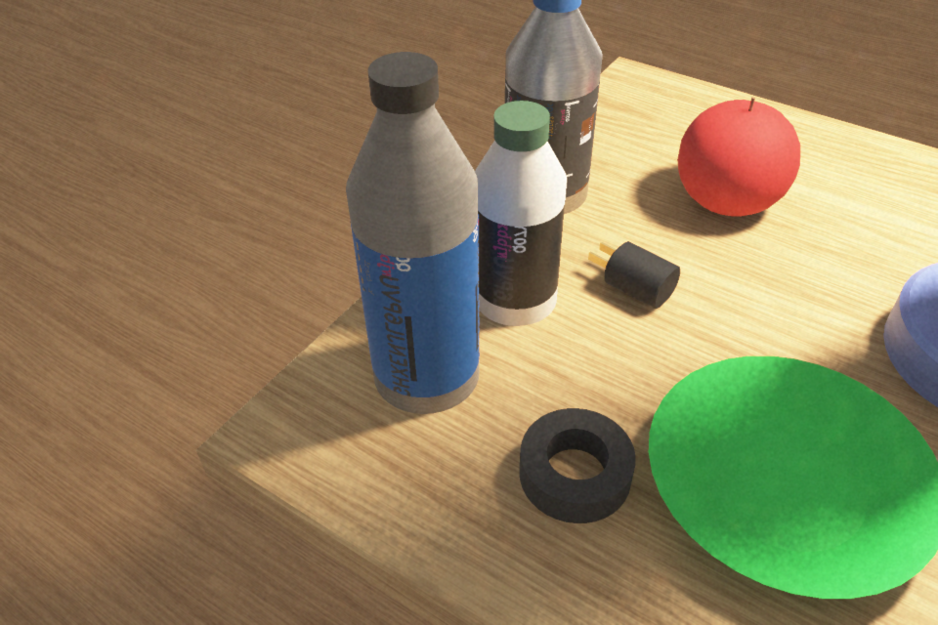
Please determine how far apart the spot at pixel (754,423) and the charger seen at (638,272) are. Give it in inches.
4.6
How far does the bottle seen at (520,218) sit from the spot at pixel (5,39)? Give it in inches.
116.2
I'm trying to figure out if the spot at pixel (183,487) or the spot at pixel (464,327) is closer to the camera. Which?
spot at pixel (464,327)
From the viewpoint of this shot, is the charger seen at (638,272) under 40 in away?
Yep.
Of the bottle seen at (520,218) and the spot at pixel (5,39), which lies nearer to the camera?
bottle seen at (520,218)
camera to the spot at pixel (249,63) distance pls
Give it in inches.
104.5
